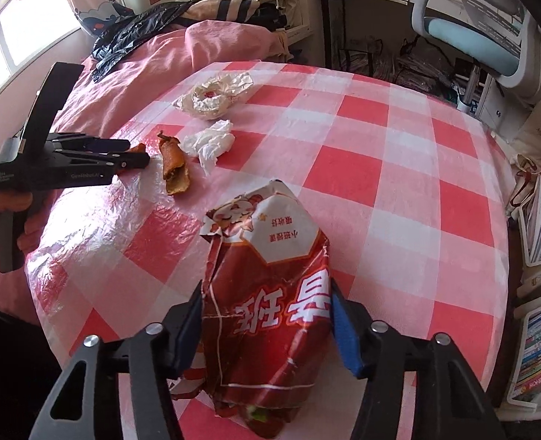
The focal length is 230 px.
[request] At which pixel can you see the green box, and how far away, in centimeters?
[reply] not in this picture
[request] Distance of the point at (x=381, y=333) from the lens?
[reply] approximately 6.8cm
[request] Depth reading at the red snack bag?
[reply] approximately 10.2cm
[request] Range to the point at (x=305, y=91)?
[reply] approximately 25.3cm
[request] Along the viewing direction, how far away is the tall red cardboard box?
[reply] can't see any tall red cardboard box
